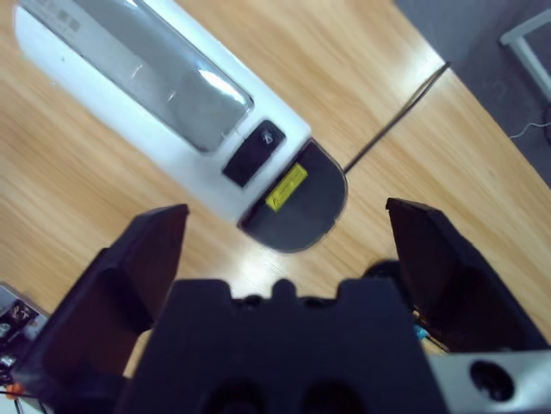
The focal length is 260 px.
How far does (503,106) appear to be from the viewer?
4.256 ft

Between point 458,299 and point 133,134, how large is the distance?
7.81 inches

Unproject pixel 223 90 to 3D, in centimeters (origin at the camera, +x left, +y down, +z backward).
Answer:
(3.8, -8.3, -16.5)

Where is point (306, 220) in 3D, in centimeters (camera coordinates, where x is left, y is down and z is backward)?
(-2.1, 0.1, -23.2)

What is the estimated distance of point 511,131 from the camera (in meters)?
1.315

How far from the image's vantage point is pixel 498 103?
1292mm

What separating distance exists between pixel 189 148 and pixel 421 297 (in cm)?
15.2

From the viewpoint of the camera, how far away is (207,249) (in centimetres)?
38.2

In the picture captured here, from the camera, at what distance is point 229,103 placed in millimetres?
165

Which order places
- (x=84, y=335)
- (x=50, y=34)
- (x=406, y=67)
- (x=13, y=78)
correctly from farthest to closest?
(x=406, y=67)
(x=13, y=78)
(x=50, y=34)
(x=84, y=335)

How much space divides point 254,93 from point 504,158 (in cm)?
51.0

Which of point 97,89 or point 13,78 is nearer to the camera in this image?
point 97,89

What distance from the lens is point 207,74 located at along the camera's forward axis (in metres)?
0.163

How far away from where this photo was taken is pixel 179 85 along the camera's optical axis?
0.160m

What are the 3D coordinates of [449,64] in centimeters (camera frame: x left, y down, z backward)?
(-27.9, -25.9, -42.1)

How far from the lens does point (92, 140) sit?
34.6 cm

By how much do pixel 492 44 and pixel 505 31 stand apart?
0.126 metres

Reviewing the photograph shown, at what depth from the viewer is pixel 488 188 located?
0.456 metres

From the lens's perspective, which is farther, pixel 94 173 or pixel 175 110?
pixel 94 173

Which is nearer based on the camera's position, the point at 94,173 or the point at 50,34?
the point at 50,34

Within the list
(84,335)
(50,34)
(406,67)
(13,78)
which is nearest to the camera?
(84,335)

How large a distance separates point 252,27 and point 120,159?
267 mm

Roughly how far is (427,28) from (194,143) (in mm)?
1546
